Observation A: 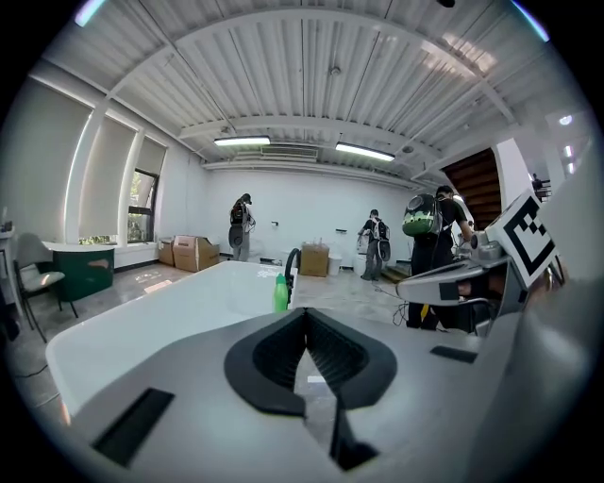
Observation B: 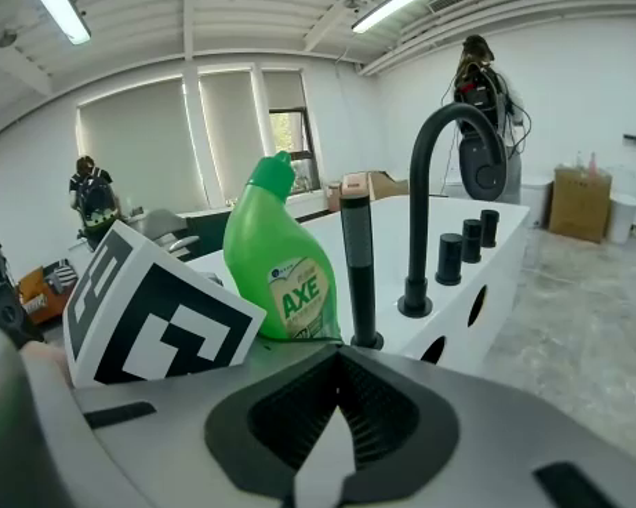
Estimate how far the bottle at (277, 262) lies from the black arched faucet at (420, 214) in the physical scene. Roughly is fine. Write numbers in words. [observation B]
eighteen centimetres
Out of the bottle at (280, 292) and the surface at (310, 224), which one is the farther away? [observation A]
the surface at (310, 224)
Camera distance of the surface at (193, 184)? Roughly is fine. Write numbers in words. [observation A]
three hundred centimetres
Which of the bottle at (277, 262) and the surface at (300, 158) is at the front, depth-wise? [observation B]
the bottle at (277, 262)
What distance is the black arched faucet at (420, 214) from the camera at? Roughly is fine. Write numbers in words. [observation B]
twenty-three centimetres
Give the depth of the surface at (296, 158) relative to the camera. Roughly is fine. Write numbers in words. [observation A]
two hundred ninety-two centimetres
